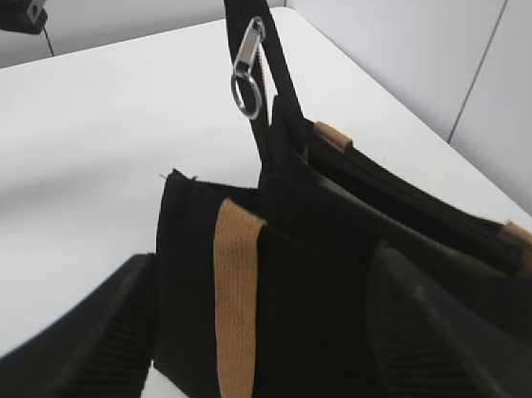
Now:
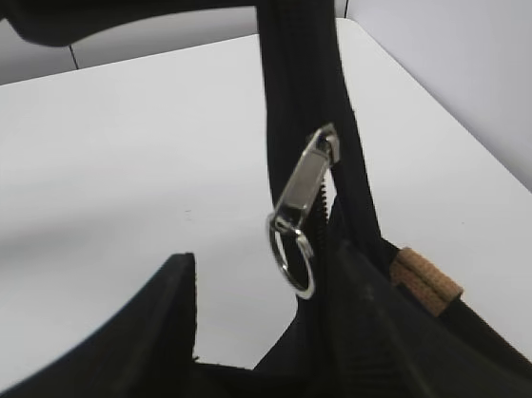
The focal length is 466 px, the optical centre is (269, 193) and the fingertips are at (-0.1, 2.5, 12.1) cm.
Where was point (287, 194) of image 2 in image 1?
[240, 54]
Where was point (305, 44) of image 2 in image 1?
out of view
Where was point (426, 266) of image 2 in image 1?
[331, 130]
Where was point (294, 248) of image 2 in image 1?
[247, 86]
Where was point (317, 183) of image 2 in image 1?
[255, 49]
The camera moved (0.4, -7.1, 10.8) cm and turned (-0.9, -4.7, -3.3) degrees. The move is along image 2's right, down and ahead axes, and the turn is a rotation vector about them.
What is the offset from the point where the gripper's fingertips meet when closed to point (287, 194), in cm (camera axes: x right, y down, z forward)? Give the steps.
Match in image 1: (240, 54)
Lens distortion: small
Corrected for the turn = (240, 54) rotated by (0.9, 4.7, 3.3) degrees = (286, 46)
Disparity in y = 46 - 194 = -148 px
Pixels from centre = 46 - 193 = -147 px
Depth = (focal length * move down - pixels from centre * move ahead) / disparity = (466 * (-7.1) - (-147) * 10.8) / (-148) = (-3308.6 - (-1587.6)) / (-148) = -1721 / (-148) = 11.6 cm
Right of the camera = (x - centre x) * depth / focal length = (287 - 269) * 11.6 / 466 = 0.4 cm
Down from the camera = (y - centre y) * depth / focal length = (194 - 193) * 11.6 / 466 = 0.0 cm
From the fingertips = (right, down, depth) - fingertips = (0.4, 0.0, 11.6) - (-0.1, 2.5, 12.1) = (0.5, -2.5, -0.5) cm
Would closing now pinch that exact spot? no
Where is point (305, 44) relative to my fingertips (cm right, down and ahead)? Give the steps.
Match in image 1: out of view, so can't triangulate
Depth by eye ~ 11.7 cm
Right of the camera = (x - centre x) * depth / focal length = (305 - 269) * 11.7 / 466 = 0.9 cm
Down from the camera = (y - centre y) * depth / focal length = (44 - 193) * 11.7 / 466 = -3.7 cm
From the fingertips = (right, down, depth) - fingertips = (0.9, -3.7, 11.7) - (-0.1, 2.5, 12.1) = (1.0, -6.2, -0.4) cm
Would closing now pinch that exact spot? no
